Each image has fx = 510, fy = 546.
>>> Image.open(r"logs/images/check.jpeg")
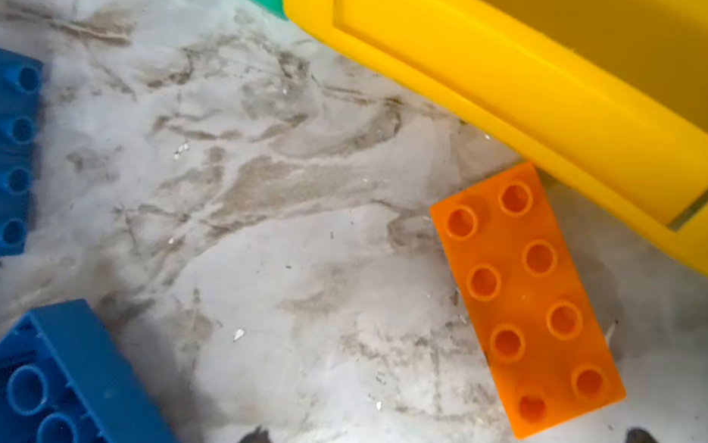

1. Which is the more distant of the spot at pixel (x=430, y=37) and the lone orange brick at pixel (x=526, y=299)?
the lone orange brick at pixel (x=526, y=299)
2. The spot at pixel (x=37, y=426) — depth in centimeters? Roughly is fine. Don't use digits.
eighteen centimetres
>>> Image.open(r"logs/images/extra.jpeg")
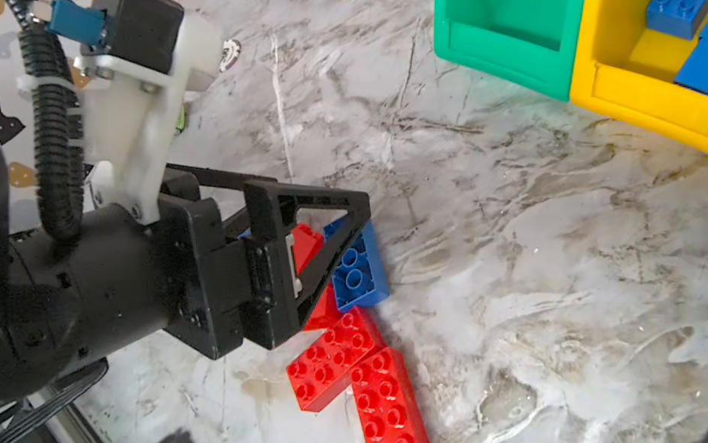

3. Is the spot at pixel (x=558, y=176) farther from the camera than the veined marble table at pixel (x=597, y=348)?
yes
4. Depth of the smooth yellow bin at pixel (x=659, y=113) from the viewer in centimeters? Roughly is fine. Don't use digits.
twenty-six centimetres
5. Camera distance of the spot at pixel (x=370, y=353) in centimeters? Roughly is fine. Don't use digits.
thirty-four centimetres
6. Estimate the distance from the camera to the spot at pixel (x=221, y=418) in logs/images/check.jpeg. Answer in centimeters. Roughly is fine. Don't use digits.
eighteen centimetres
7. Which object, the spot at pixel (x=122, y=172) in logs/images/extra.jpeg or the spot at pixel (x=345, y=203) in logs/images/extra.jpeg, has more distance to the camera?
the spot at pixel (x=345, y=203) in logs/images/extra.jpeg
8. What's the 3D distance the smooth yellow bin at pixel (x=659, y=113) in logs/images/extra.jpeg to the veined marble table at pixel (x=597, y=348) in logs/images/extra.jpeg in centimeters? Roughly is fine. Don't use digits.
thirteen centimetres
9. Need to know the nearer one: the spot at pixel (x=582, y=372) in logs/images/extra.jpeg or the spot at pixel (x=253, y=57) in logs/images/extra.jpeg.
the spot at pixel (x=582, y=372) in logs/images/extra.jpeg
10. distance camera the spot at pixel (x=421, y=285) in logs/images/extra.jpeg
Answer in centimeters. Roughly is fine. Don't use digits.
thirty-six centimetres
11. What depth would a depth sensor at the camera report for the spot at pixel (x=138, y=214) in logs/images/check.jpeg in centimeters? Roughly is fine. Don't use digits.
nineteen centimetres
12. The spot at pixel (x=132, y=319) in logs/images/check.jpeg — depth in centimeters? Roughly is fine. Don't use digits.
nineteen centimetres
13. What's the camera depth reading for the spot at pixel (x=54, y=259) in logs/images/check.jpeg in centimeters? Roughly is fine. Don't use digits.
twenty centimetres
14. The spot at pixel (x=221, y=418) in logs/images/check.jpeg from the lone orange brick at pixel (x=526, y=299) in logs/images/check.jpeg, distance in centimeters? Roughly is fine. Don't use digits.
ten centimetres
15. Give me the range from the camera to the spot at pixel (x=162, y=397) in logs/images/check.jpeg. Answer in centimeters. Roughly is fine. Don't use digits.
eighteen centimetres
